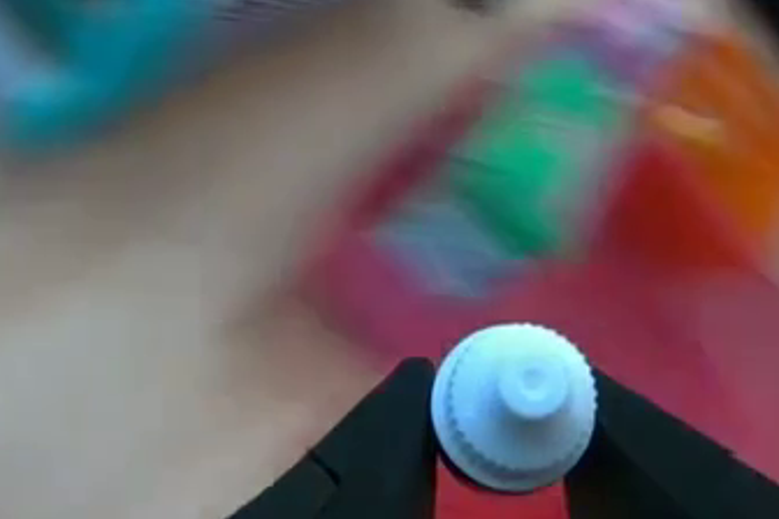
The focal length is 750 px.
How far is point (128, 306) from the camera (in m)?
0.282
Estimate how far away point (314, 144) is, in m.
0.352
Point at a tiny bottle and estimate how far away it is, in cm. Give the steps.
Position in the image: (515, 404)
Edge pixels: (513, 325), (513, 492)
Apparent span = 492 - 325 = 167 px
True span ~ 1.7 cm
Depth = focal length * true span / apparent span = 750 * 1.7 / 167 = 7.6 cm
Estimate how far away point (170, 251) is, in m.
0.299
